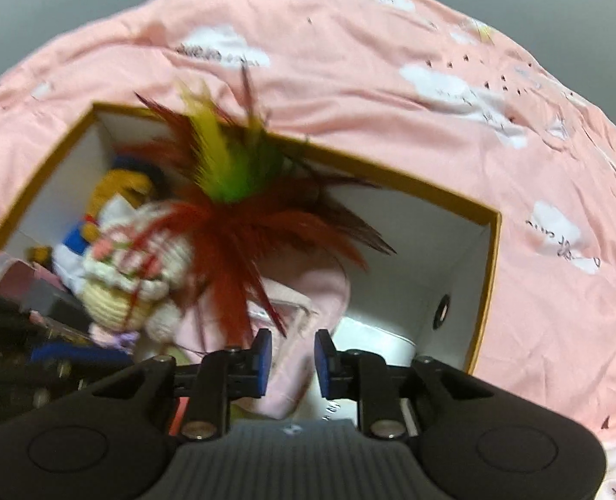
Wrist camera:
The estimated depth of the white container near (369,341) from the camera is 21.6 centimetres.
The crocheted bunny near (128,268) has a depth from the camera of 17.4 centimetres.
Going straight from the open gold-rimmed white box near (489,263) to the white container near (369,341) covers 11.4 centimetres.
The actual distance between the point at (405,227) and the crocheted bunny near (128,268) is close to 16.7 centimetres.
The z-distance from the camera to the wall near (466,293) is 14.7 centimetres.
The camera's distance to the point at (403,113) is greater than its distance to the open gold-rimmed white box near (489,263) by 21.2 centimetres.
